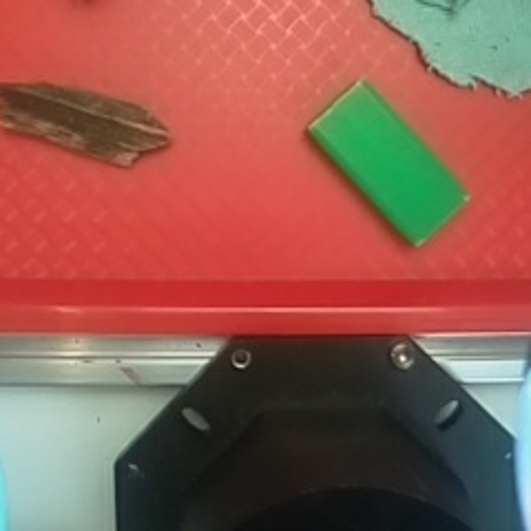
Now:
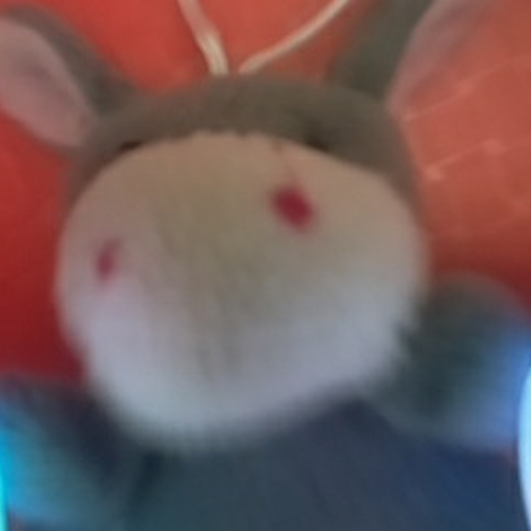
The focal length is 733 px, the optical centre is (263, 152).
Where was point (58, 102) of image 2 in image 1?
out of view
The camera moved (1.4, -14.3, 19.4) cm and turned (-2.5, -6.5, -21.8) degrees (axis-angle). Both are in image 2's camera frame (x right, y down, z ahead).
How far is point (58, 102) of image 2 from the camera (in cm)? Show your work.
Same point in image 1: out of view, so can't triangulate
Depth ≈ 8.8 cm
